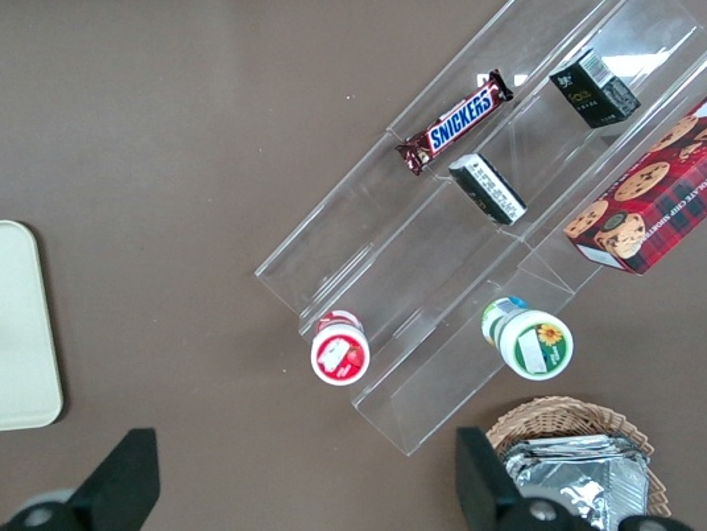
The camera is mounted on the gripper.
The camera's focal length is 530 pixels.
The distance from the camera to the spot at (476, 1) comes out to 589 mm.
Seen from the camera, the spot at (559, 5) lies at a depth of 586 mm.
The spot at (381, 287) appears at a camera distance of 623 mm.
